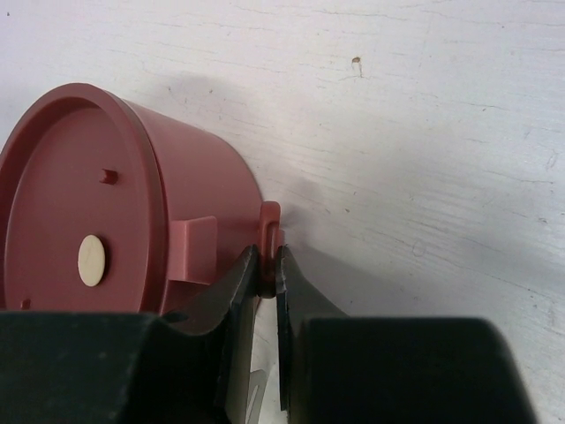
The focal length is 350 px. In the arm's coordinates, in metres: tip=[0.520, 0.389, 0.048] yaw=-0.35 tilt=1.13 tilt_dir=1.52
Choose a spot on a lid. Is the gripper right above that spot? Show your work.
Lid: pixel (81, 181)
Going straight down, the gripper lands at: (268, 255)
Gap right in the picture ≈ -0.066 m
Gap up in the picture ≈ 0.031 m
Picture right, in the arm's axes = (cos(yaw), sin(yaw)) = (cos(-0.35), sin(-0.35)) = (0.939, -0.343)
Picture up, in the arm's axes = (-sin(yaw), cos(yaw)) = (0.343, 0.939)
Move = gap right × picture right + gap up × picture up = -0.066 × (0.939, -0.343) + 0.031 × (0.343, 0.939) = (-0.051, 0.052) m
Target = tip + move = (0.520, 0.389) + (-0.051, 0.052) = (0.469, 0.441) m
Distance to move = √((-0.051)² + 0.052²) = 0.073 m
Lined up (within 0.02 m)? 0.073 ≥ 0.02, so no
